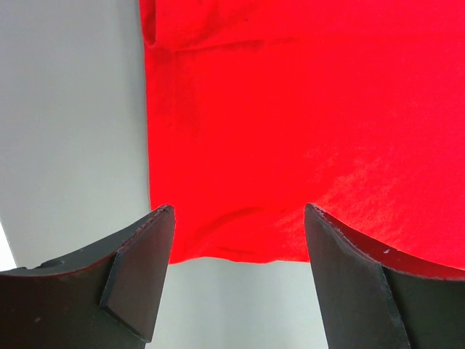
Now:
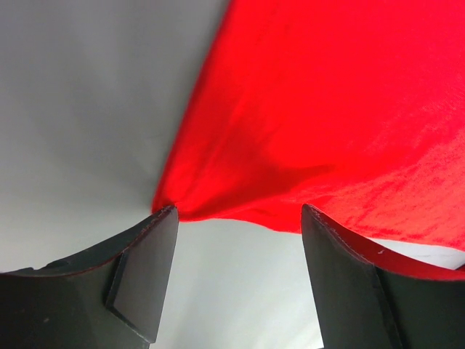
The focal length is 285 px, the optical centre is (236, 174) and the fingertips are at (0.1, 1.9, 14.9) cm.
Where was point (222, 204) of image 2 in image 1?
[187, 242]
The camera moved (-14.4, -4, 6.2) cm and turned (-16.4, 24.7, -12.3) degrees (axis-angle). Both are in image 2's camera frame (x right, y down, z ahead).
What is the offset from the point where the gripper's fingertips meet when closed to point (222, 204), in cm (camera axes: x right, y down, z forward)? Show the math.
In image 1: (187, 242)
Lens distortion: small
With the camera's turn undone = (187, 242) rotated by (16.4, -24.7, 12.3) degrees = (36, 135)
Parallax in x = 36 - 222 = -186 px
Pixels from centre = 36 - 236 = -200 px
Depth = (focal length × move right - pixels from centre × move ahead) / parallax = (285 × (-14.4) - (-200) × 6.2) / (-186) = (-4104 - (-1240)) / (-186) = -2864 / (-186) = 15.4 cm
Right of the camera = (x - centre x) × depth / focal length = (222 - 236) × 15.4 / 285 = -0.8 cm
Down from the camera = (y - centre y) × depth / focal length = (204 - 174) × 15.4 / 285 = 1.6 cm
From the fingertips = (right, down, depth) - fingertips = (-0.8, 1.6, 15.4) - (0.1, 1.9, 14.9) = (-0.9, -0.3, 0.5) cm
Would closing now pinch that exact spot? maybe
